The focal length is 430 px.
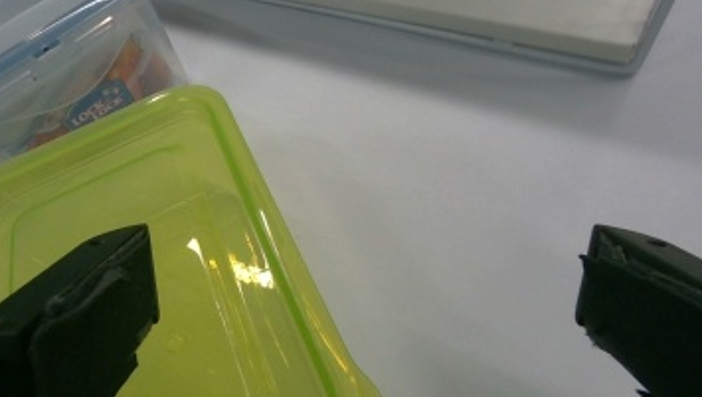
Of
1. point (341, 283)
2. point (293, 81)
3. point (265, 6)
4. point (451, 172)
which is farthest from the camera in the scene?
point (265, 6)

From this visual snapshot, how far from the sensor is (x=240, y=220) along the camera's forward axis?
0.19m

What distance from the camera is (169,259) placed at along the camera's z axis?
0.592 feet

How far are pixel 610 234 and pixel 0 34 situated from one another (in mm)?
231

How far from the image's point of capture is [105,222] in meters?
0.20

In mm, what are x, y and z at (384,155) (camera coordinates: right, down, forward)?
(15, -20, 198)

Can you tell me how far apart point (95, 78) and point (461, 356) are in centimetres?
20.4

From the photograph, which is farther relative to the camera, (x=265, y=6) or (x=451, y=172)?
(x=265, y=6)

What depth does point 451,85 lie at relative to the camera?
216mm

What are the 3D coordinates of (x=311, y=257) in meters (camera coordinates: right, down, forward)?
(-0.016, 0.024, 0.173)

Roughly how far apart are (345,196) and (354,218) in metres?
0.01

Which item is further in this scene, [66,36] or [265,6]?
[265,6]

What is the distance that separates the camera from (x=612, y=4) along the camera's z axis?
0.21 metres

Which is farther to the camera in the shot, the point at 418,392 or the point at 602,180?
the point at 602,180

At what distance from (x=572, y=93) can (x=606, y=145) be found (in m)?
0.03

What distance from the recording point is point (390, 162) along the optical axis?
0.639ft

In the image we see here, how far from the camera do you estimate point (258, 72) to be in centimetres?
24.6

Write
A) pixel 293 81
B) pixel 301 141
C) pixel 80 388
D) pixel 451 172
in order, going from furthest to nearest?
pixel 293 81, pixel 301 141, pixel 451 172, pixel 80 388

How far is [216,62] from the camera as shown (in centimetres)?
25.8

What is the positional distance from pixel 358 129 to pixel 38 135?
0.15 metres

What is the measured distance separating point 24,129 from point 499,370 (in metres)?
0.22

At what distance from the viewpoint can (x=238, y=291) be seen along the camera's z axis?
0.17 m

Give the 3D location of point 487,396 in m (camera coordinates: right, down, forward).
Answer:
(0.043, 0.063, 0.136)
